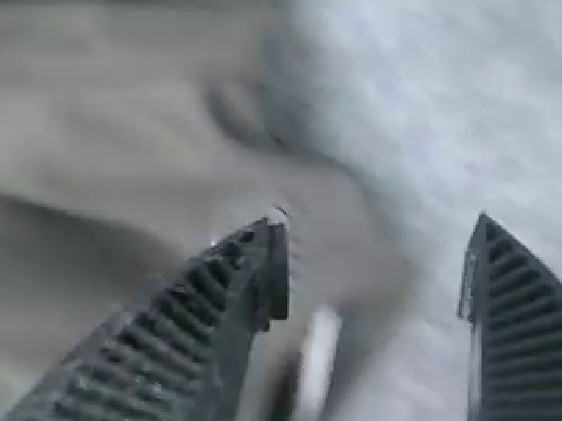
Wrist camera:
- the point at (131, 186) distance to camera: 18.9 cm.
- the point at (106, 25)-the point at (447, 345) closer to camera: The point at (106, 25).
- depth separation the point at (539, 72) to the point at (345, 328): 3.2 cm.
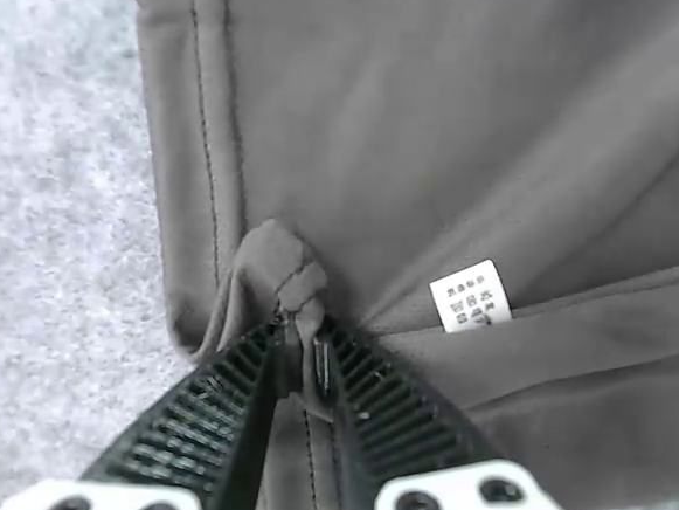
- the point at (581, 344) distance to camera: 12.2 cm.
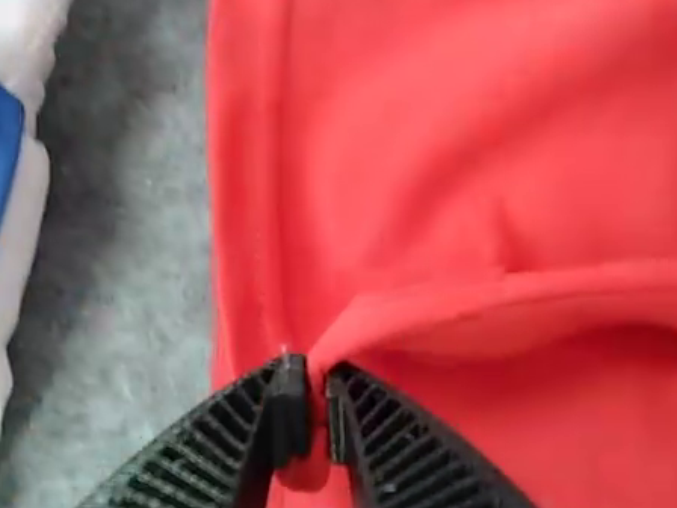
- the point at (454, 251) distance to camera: 15.6 cm.
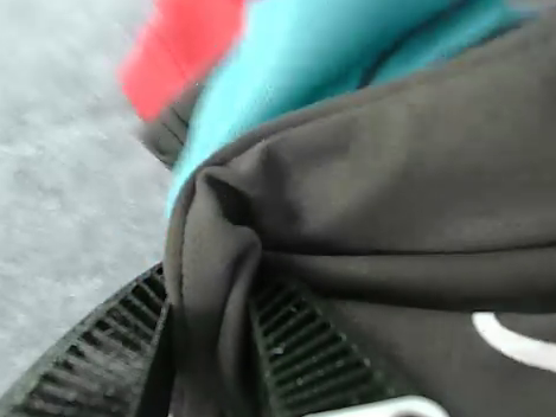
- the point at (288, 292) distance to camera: 11.0 cm.
